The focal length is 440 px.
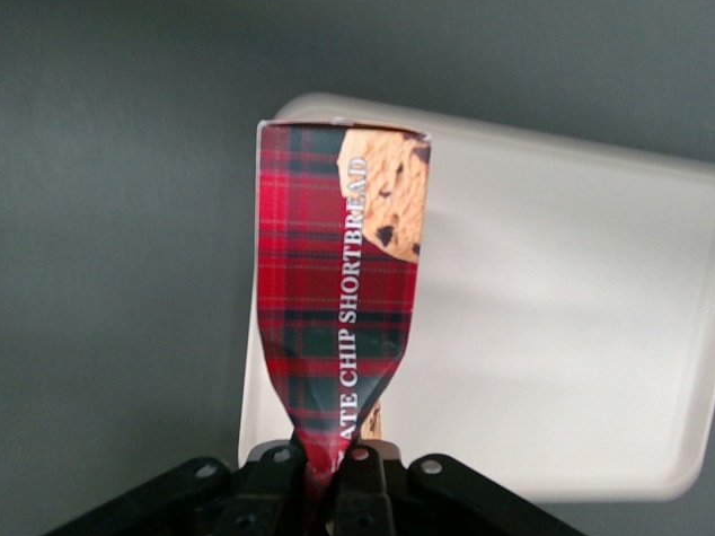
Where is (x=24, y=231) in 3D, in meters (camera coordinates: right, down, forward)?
(-0.191, -0.021, 0.250)

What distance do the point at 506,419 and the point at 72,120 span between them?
13.04 inches

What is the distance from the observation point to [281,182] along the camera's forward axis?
0.106 meters

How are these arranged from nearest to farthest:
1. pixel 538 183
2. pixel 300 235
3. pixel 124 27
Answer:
pixel 300 235 < pixel 124 27 < pixel 538 183

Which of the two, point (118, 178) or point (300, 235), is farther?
point (118, 178)

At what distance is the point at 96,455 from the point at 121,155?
0.607 feet

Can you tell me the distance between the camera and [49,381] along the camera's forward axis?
10.27 inches

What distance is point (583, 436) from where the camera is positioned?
31.9 cm

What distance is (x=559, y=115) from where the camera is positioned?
0.288 meters

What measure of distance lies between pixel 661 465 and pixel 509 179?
10.08 inches

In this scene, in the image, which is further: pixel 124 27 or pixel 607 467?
pixel 607 467

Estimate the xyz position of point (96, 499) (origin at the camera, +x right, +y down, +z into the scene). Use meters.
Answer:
(-0.161, 0.143, 0.268)

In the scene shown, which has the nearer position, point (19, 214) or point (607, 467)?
point (19, 214)

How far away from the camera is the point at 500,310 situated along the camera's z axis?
29.4 centimetres

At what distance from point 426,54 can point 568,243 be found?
15.6cm

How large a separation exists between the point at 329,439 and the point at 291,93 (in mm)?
213

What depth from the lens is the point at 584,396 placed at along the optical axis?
31.5 centimetres

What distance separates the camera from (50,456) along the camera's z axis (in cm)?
26.6

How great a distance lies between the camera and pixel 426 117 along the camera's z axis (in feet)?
0.896

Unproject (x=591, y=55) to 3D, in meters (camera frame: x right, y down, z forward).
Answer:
(0.154, -0.140, 0.287)

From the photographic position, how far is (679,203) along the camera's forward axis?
308 millimetres

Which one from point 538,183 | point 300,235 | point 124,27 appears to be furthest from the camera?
point 538,183

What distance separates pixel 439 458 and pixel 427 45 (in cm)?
24.6
